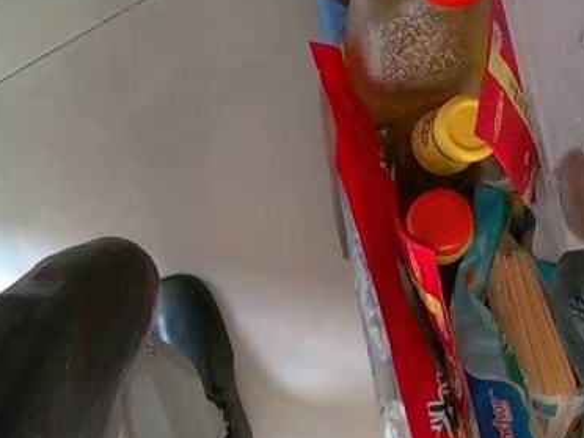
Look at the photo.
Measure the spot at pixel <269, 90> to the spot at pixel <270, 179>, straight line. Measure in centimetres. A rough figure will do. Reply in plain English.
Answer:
Estimated: 9 cm.
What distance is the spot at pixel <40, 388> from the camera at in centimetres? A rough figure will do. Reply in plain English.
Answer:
6 cm from the camera.
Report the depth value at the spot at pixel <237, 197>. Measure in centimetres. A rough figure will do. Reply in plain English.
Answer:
Maybe 65 cm.
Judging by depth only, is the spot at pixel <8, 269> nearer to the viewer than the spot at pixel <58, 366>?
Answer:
No
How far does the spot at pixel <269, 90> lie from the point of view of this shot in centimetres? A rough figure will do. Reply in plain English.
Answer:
The depth is 64 cm.
